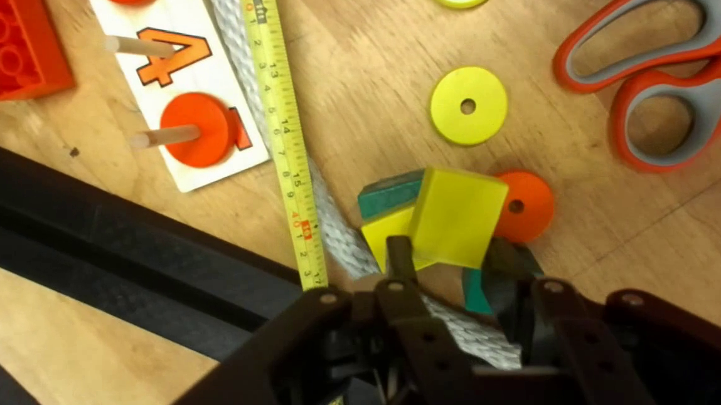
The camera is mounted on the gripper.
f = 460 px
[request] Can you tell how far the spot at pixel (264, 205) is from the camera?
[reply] 25.3cm
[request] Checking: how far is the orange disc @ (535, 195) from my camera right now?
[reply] 22.1cm
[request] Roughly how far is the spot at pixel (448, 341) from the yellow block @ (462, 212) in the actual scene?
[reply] 7.5cm
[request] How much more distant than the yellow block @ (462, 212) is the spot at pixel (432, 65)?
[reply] 6.1cm
